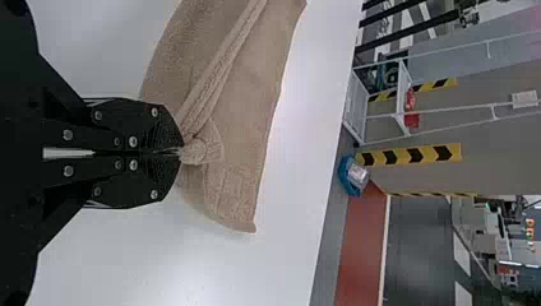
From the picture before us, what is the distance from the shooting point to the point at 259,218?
384mm

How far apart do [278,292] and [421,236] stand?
4.177 meters

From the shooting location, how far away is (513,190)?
2.182 metres

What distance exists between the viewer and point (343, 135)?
2.355m

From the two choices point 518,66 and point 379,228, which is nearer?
point 518,66

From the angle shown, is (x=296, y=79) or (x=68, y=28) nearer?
(x=68, y=28)

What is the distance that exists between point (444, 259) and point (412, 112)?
4153 millimetres

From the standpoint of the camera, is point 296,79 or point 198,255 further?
point 296,79

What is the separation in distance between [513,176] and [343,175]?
121.8 centimetres

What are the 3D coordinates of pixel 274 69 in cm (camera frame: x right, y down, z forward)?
(0.1, -12.9, 43.2)

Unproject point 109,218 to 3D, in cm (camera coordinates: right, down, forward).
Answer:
(-14.8, 6.0, 24.5)

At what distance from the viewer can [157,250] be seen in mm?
275

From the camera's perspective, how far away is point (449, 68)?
226.7 cm

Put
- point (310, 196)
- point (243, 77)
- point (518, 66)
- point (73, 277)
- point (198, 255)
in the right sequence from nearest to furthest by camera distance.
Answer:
point (73, 277) → point (198, 255) → point (243, 77) → point (310, 196) → point (518, 66)

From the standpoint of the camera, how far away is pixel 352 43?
0.670 meters

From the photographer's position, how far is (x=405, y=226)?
339.0 centimetres

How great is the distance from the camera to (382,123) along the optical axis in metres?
2.421

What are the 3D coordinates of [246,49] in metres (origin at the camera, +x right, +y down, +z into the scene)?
(-0.039, -0.144, 0.388)

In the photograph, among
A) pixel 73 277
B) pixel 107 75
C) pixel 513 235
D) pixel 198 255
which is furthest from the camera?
pixel 513 235

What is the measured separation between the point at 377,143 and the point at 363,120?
9.91 inches

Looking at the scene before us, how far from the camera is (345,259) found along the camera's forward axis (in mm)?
2169

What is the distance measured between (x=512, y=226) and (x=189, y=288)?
12.506 meters

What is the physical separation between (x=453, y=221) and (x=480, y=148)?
474.4 centimetres
